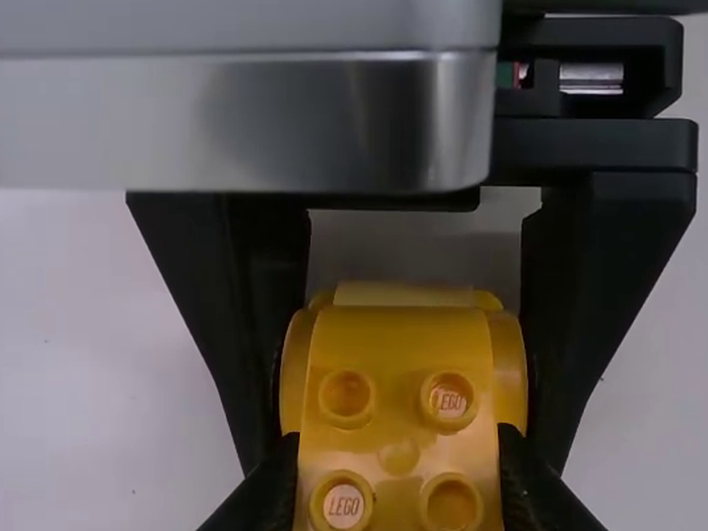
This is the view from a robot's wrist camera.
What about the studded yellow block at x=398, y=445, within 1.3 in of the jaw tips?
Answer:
Yes
